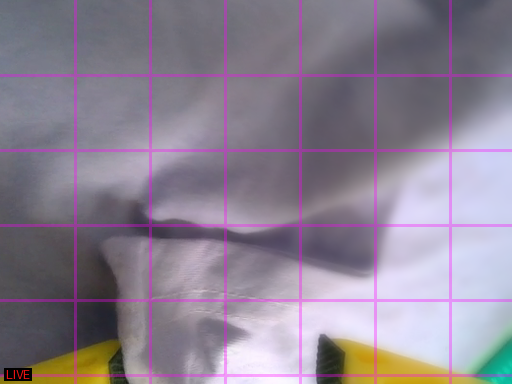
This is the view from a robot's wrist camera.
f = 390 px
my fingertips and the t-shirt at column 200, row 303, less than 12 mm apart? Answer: no
